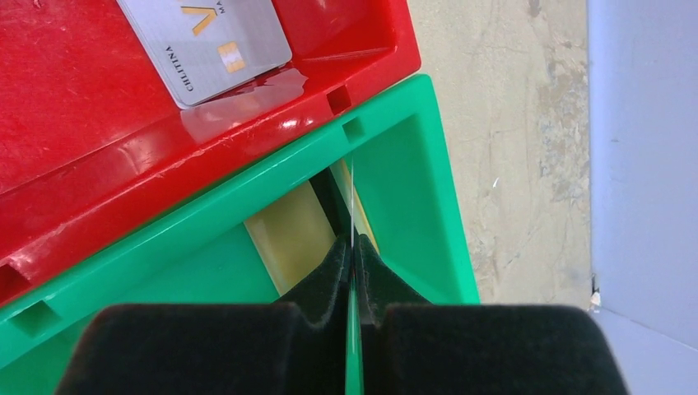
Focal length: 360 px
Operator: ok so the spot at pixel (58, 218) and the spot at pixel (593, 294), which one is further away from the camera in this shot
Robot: The spot at pixel (593, 294).
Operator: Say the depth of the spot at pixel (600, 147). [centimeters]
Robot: 37.7 cm.
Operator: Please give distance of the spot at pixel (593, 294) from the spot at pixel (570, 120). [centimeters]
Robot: 30.4 cm.
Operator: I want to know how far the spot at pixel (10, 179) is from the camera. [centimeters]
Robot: 12.4 cm.
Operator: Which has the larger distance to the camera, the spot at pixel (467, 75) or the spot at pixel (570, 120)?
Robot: The spot at pixel (570, 120).
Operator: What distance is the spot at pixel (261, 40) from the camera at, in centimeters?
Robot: 15.3 cm.
